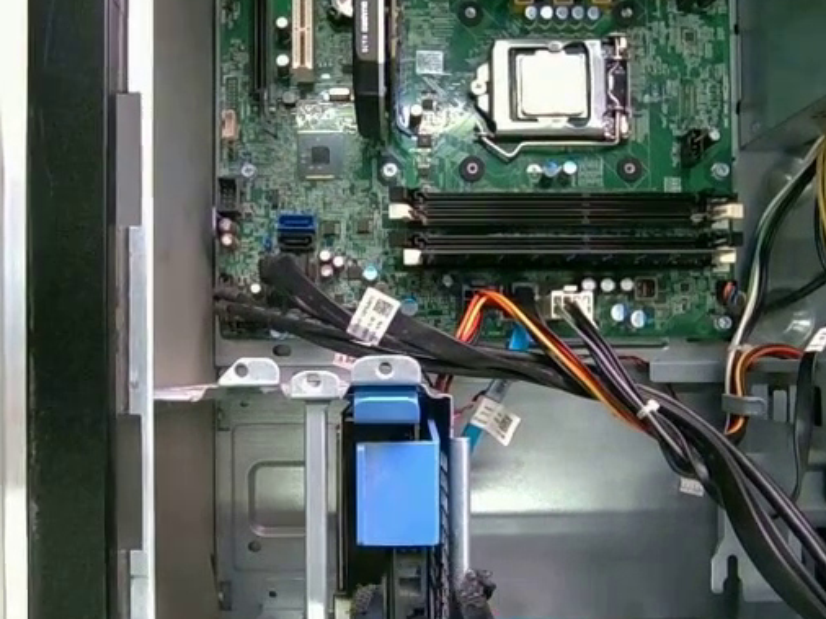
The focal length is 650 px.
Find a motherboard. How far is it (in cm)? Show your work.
Pixel: (444, 129)
Edges: (219, 152), (732, 152)
Size in the image = 732 - 219 = 513 px
True size ≈ 24.3 cm
Distance = focal length * true size / size in the image = 650 * 24.3 / 513 = 30.8 cm
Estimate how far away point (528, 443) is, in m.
0.319
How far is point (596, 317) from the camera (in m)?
0.301
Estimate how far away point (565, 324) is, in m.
0.294
